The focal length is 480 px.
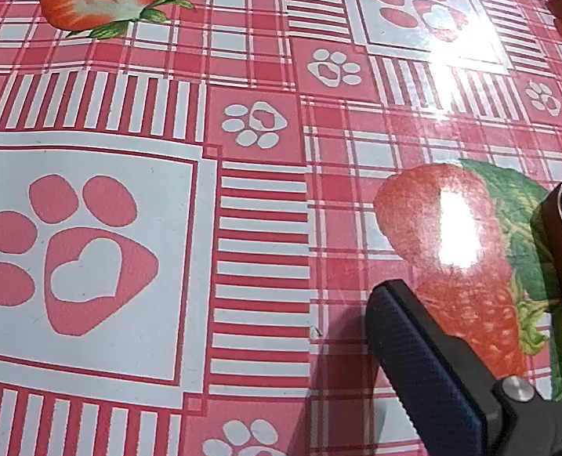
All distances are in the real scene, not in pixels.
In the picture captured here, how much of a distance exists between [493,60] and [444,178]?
7.7 cm

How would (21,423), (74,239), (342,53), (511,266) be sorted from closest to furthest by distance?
(21,423) < (74,239) < (511,266) < (342,53)

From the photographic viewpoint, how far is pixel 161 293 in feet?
0.381

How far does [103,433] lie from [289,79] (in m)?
0.122

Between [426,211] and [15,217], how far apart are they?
0.391ft

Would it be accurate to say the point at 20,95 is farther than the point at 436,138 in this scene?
No

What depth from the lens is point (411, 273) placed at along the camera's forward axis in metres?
0.134

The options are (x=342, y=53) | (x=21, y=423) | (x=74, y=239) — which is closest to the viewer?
(x=21, y=423)

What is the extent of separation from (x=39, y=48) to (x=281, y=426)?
0.143 metres

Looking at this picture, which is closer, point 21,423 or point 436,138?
point 21,423

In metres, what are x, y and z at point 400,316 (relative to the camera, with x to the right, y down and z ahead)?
(0.027, 0.020, 0.103)

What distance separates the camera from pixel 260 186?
13.6cm

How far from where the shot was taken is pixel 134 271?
117 millimetres

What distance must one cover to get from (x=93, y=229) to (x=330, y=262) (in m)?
0.063

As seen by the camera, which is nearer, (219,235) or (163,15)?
(219,235)

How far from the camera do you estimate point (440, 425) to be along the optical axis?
8.3 centimetres

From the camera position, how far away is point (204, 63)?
0.504ft

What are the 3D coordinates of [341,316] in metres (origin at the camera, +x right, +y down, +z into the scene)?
(0.016, 0.023, 0.124)

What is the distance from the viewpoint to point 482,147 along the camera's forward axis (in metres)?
0.161

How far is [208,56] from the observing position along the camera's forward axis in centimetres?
15.6

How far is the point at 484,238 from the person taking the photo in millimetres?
144

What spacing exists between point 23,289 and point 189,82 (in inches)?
3.27

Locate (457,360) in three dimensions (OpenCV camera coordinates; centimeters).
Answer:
(3.5, 2.6, 8.6)
